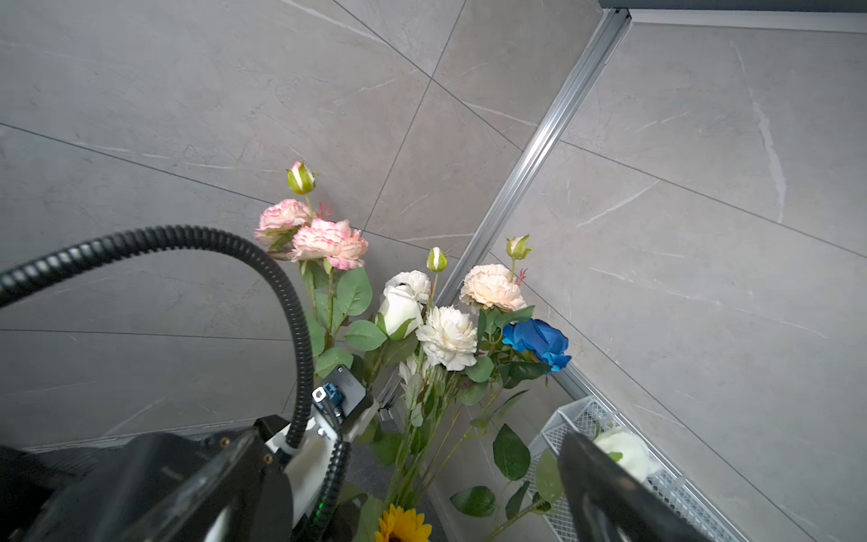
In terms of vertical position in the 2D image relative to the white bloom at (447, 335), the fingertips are further down.
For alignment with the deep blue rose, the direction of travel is right.
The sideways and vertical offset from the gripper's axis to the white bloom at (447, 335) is 2.9cm to the right and 11.3cm down.
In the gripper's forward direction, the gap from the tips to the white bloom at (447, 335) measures 19.8cm.
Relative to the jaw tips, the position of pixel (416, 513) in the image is lower.
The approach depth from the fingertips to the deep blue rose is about 21.2cm.
